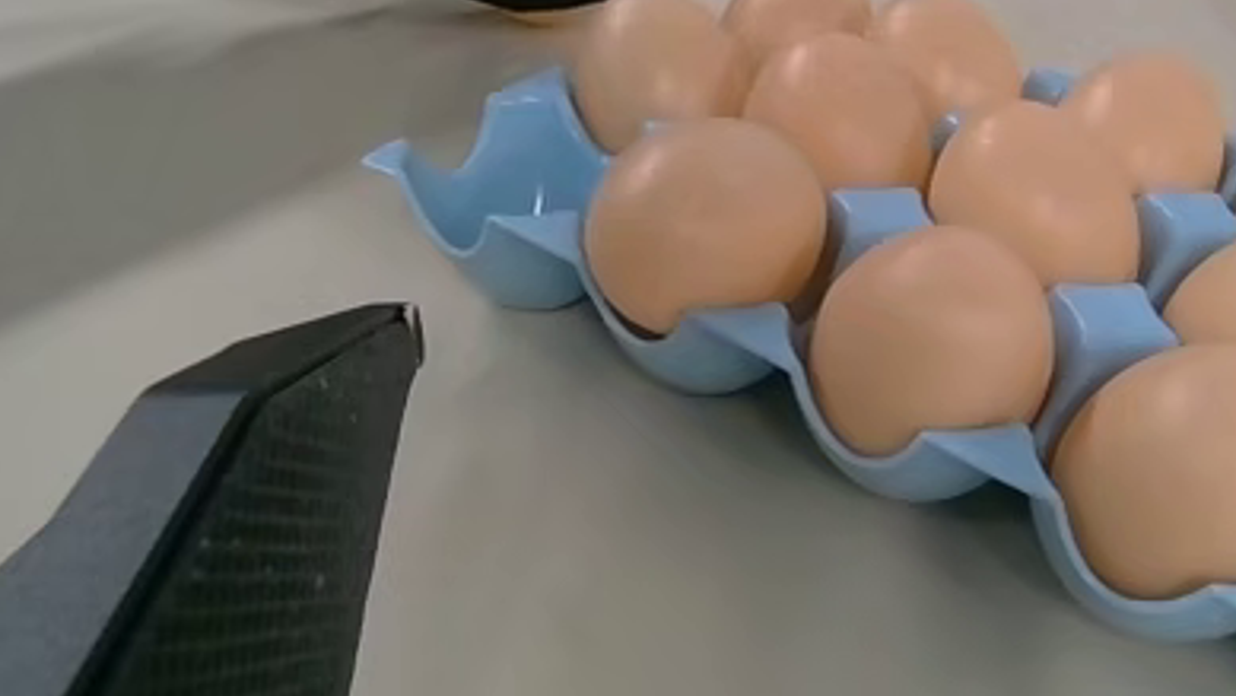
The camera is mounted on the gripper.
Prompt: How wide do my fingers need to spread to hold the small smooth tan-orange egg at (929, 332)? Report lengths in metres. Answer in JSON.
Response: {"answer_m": 0.043}

